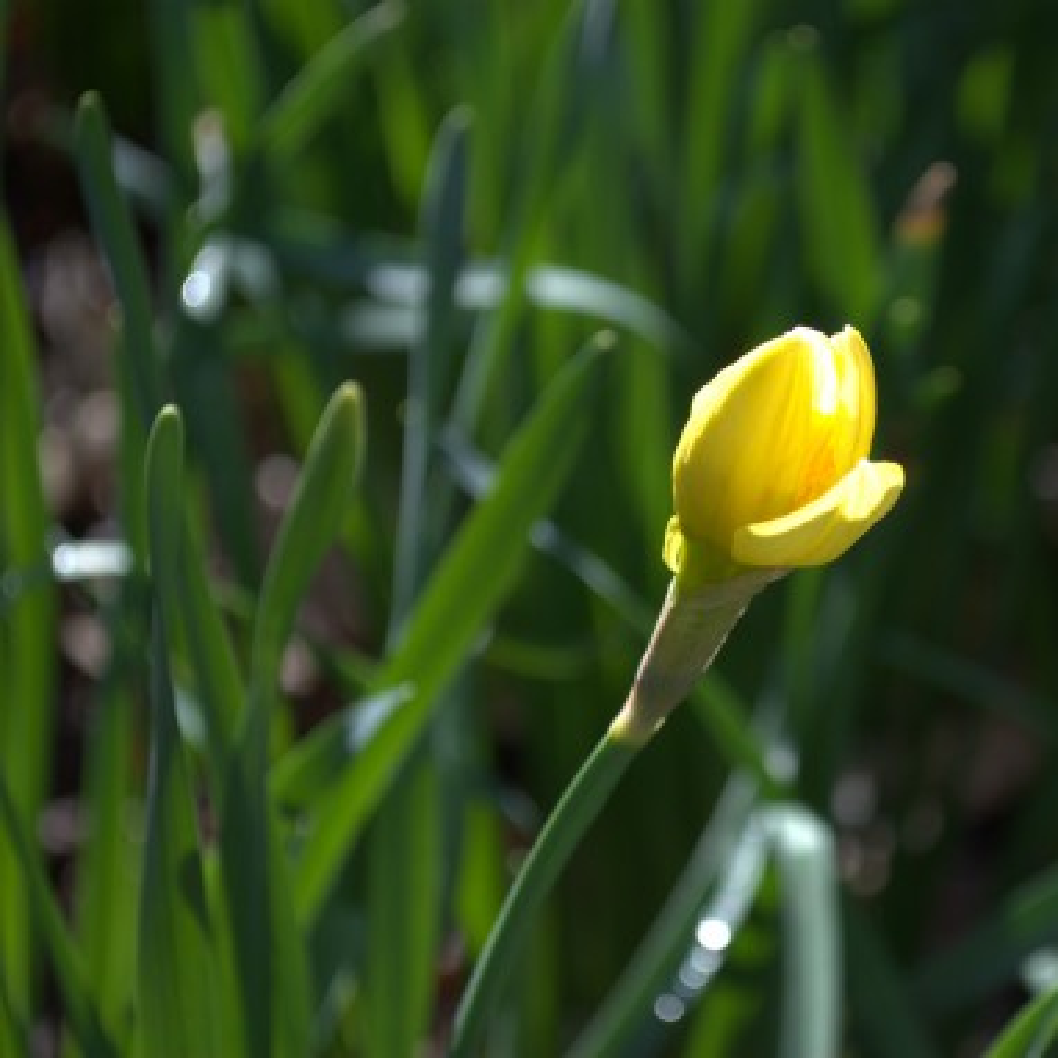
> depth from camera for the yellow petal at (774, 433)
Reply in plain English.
The depth of the yellow petal at (774, 433) is 53 cm.
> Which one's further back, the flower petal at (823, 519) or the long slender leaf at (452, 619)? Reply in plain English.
Of the flower petal at (823, 519) and the long slender leaf at (452, 619), the more remote from the camera is the long slender leaf.
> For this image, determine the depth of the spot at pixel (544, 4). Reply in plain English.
The estimated depth of the spot at pixel (544, 4) from the camera is 94 cm.
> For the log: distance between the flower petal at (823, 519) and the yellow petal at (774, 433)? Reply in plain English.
Going straight from the flower petal at (823, 519) to the yellow petal at (774, 433) covers 2 cm.
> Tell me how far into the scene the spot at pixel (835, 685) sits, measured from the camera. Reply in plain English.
The spot at pixel (835, 685) lies at roughly 84 cm from the camera.
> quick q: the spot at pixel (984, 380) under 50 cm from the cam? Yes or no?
No.
